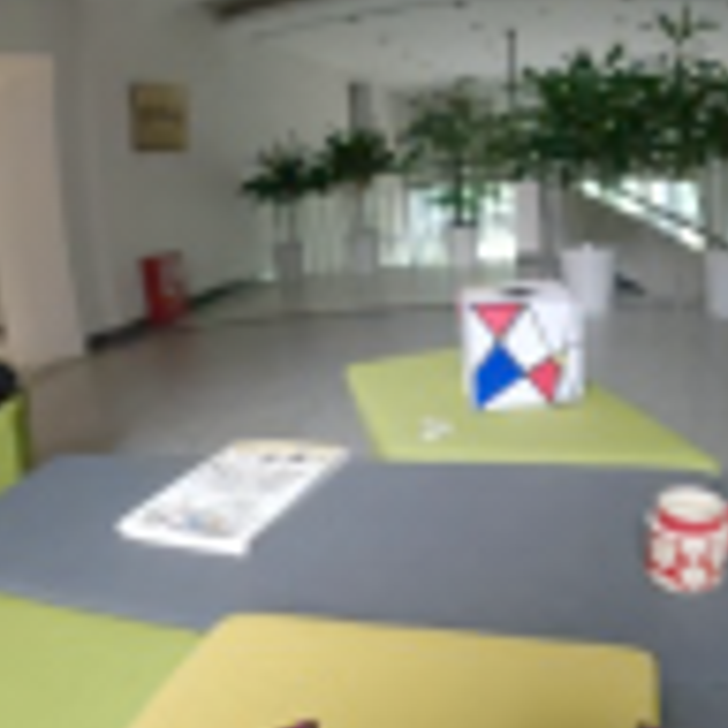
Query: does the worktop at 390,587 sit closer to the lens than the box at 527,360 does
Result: yes
